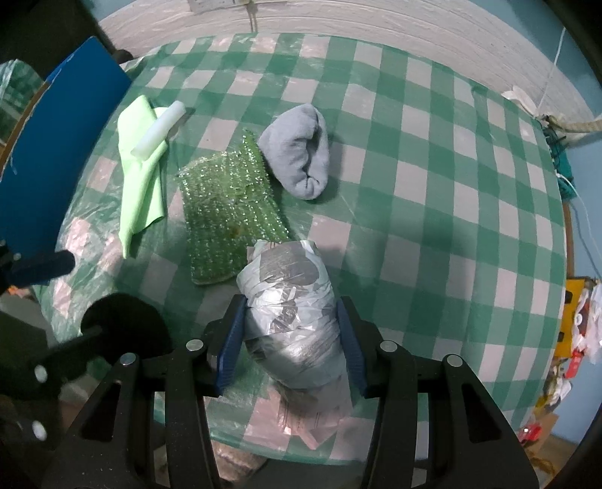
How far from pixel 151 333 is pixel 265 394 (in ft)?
0.276

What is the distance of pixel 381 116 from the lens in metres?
0.180

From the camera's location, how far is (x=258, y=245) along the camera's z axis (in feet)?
0.386

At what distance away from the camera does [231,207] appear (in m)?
0.160

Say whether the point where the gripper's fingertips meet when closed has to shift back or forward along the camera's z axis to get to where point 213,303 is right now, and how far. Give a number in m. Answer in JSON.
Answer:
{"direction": "forward", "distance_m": 0.027}

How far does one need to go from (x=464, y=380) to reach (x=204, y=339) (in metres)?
0.095

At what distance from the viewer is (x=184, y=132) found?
0.618ft

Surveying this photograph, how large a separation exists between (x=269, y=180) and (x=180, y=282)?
104 mm

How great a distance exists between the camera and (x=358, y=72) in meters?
0.180

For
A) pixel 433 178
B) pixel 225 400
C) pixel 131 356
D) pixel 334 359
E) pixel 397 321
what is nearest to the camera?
pixel 131 356

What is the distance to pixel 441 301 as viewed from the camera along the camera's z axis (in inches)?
5.89

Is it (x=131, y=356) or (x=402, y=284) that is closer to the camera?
(x=131, y=356)

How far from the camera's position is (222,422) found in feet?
0.382

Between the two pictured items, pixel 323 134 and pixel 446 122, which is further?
pixel 446 122

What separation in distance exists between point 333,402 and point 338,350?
0.035m

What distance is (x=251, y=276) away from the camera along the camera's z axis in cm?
11.0

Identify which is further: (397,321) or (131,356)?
(397,321)

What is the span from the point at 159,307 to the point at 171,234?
5.9 centimetres

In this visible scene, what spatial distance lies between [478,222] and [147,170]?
0.985 feet

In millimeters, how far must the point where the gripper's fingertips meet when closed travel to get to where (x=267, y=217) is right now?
65

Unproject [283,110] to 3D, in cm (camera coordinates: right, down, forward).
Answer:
(-0.7, -12.2, 18.8)

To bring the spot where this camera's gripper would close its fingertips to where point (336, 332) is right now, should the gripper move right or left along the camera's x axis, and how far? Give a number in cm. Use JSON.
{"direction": "right", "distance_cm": 2.0}

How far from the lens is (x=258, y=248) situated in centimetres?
11.6

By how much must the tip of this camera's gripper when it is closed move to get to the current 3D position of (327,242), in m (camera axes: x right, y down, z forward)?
(0.025, -0.037, 0.038)

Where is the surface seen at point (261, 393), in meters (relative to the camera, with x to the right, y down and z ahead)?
(-0.020, 0.099, 0.131)

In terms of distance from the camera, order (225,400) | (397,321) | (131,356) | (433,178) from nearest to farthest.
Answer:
(131,356) < (225,400) < (397,321) < (433,178)

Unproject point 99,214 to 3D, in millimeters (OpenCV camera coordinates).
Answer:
(-187, -29, 169)
